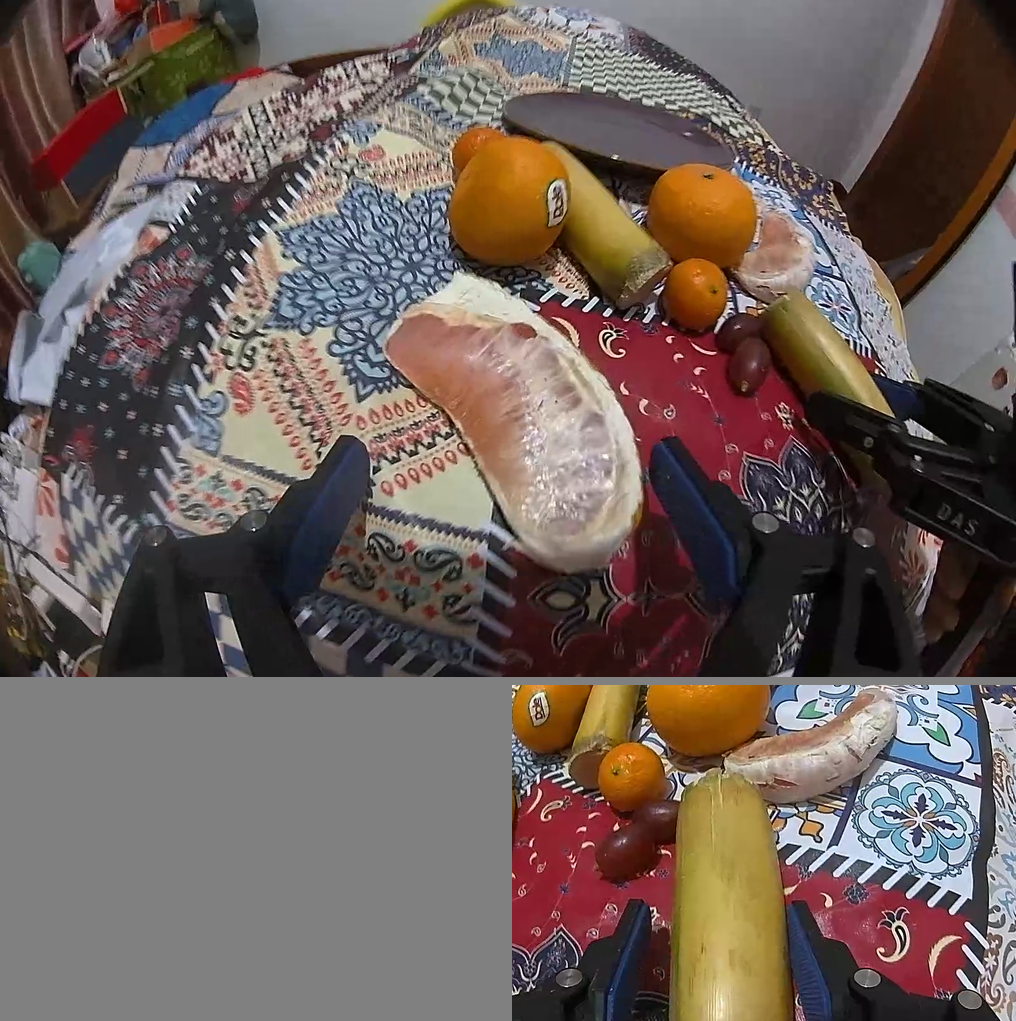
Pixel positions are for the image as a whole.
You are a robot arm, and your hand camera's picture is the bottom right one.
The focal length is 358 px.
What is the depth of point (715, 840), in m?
0.118
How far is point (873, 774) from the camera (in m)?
0.160
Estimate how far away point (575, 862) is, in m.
0.160
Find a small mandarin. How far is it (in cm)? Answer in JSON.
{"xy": [630, 775], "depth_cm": 16.2}
